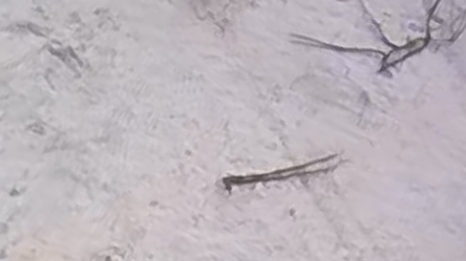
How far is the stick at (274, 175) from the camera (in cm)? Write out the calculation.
Edges: (221, 184), (342, 160)
True size ≈ 10.3 cm
Size in the image = sqrt((342 - 221)^2 + (184 - 160)^2) = 123 px
Focal length ≈ 840 px
Depth = focal length * true size / size in the image = 840 * 10.3 / 123 = 70.3 cm
